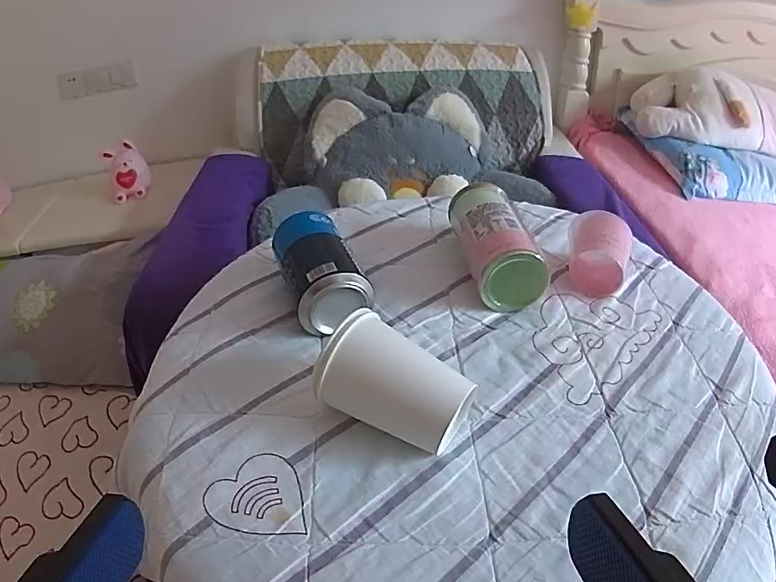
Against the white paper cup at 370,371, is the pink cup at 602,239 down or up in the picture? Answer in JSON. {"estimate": "up"}
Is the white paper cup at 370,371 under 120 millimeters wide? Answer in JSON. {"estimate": true}
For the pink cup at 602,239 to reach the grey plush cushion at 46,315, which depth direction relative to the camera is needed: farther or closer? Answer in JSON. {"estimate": "farther"}
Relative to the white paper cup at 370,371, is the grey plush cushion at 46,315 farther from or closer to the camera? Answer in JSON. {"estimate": "farther"}
